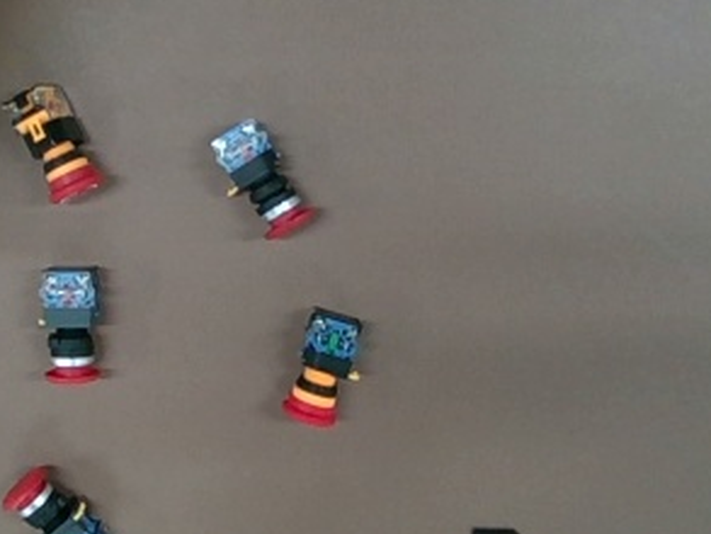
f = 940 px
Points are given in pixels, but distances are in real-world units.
distance pixel <243, 515> and pixel <202, 508> Pixel <202, 508> lies at a distance from pixel <243, 515> of about 3.0 cm.
Can you tell if pixel <209, 40> is more than 30 cm away from the camera? (Y/N) Y
How distant is pixel <624, 493> from pixel <666, 508>? The estimated distance from pixel <624, 493> to pixel <666, 508> is 3.2 cm.
Looking at this photo, what's the depth of pixel <202, 508>? From the viewpoint of this photo, pixel <202, 508> is 67.6 cm away.
Depth to pixel <624, 493>, please. The estimated depth of pixel <624, 493> from the camera is 70.5 cm.
If I'm looking through this camera, how far away is pixel <185, 348>? From the look of it, pixel <185, 348> is 65.5 cm from the camera.
How far off is pixel <571, 197> from whoever took this picture? In camera coordinates, pixel <571, 197> has a depth of 66.5 cm.
